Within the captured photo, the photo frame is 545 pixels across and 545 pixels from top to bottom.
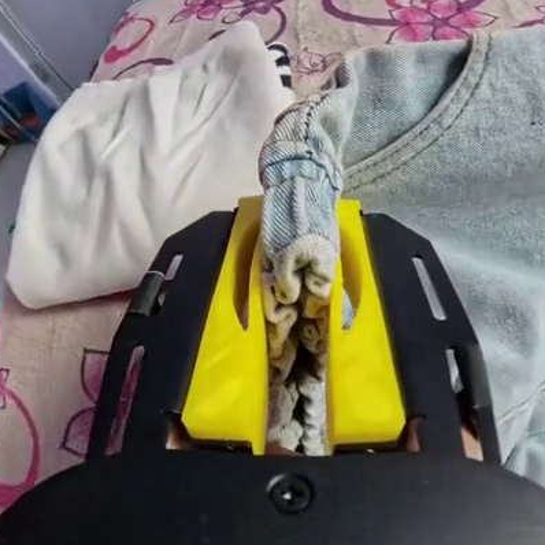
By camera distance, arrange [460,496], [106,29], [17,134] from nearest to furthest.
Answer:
1. [460,496]
2. [106,29]
3. [17,134]

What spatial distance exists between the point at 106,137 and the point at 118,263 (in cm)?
17.6

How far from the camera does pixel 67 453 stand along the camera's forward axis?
0.367m

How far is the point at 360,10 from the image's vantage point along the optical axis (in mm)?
518

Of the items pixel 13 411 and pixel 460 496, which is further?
pixel 13 411

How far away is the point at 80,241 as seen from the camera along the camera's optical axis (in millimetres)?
400

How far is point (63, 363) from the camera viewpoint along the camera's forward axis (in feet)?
1.349

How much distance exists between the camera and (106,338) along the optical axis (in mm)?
414

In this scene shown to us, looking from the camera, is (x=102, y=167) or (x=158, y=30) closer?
(x=102, y=167)

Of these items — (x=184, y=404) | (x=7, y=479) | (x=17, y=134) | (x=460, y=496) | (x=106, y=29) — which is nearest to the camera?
(x=460, y=496)

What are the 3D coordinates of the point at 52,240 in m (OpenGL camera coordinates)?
(-0.261, 0.029, -0.418)

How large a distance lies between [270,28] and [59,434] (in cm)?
66.2

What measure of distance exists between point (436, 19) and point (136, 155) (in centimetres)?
47.2

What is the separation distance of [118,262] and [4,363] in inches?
9.35

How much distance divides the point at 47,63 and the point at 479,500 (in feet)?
7.683

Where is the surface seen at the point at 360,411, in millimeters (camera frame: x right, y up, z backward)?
(16, -27, -70)

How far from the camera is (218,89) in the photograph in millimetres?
431

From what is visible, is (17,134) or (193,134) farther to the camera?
(17,134)

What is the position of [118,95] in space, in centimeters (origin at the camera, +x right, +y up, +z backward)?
(-24.3, 26.2, -52.3)

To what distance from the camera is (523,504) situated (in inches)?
1.88

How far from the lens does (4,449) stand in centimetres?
38.0

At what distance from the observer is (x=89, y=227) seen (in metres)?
0.399

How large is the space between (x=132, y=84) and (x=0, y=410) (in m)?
0.495
